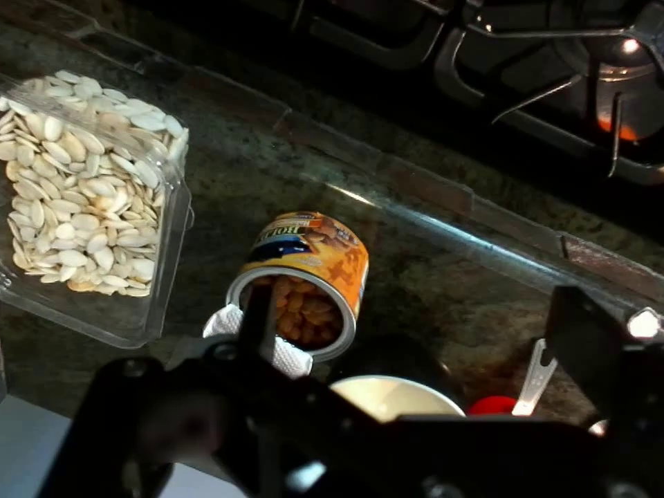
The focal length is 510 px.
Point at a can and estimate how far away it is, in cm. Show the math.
Pixel: (308, 247)
Endpoints: (254, 243), (359, 311)
Apparent span = sqrt((359 - 254)^2 + (311 - 243)^2) = 125 px
Actual span: about 8.1 cm
Depth = focal length * actual span / apparent span = 510 * 8.1 / 125 = 33.0 cm
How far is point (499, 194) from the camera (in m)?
0.495
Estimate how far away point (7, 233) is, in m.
0.346
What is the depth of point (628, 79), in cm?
38.3
